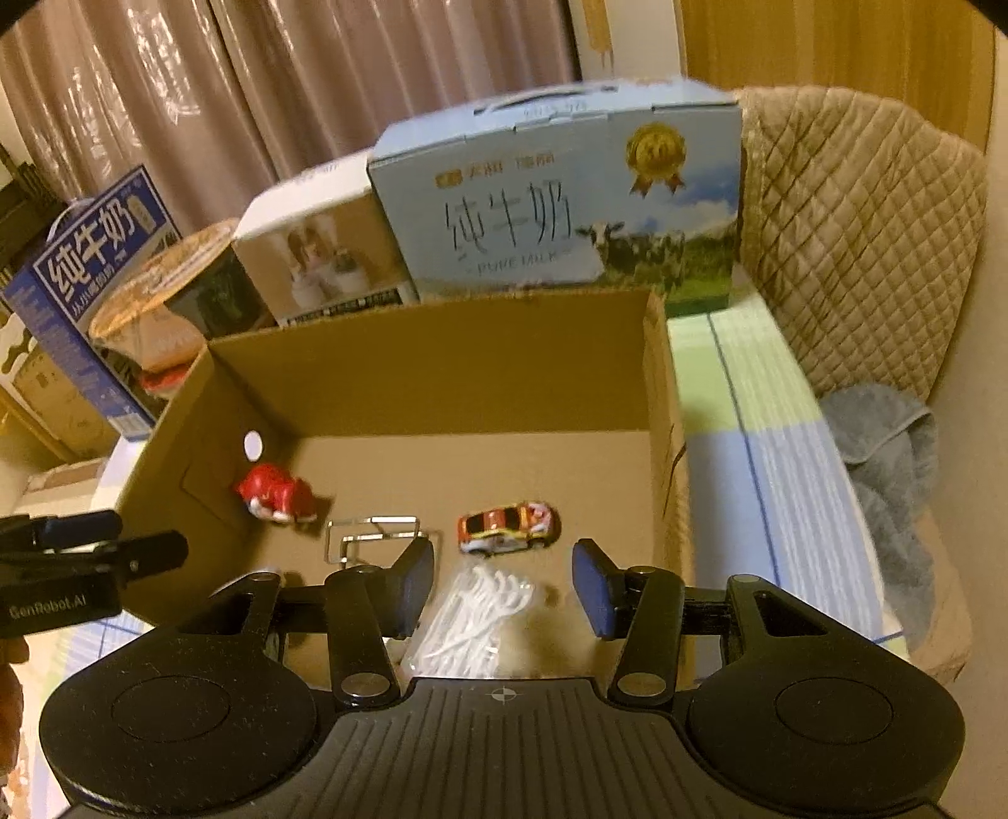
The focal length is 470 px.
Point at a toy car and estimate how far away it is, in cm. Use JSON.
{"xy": [507, 526], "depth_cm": 29.6}
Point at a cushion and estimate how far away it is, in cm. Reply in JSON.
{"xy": [851, 252], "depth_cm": 40.3}
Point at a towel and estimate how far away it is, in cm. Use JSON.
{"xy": [894, 465], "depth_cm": 47.6}
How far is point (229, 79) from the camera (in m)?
0.85
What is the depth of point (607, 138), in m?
0.27
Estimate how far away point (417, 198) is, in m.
0.30
